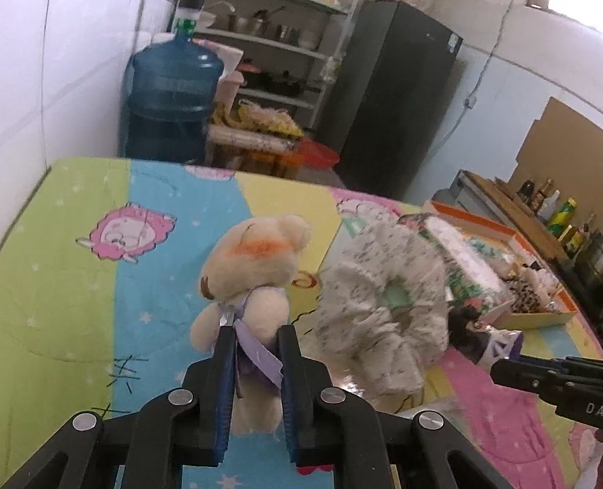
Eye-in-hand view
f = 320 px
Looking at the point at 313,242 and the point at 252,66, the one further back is the point at 252,66.
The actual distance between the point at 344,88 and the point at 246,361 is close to 2.22 meters.
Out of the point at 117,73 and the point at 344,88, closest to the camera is the point at 117,73.
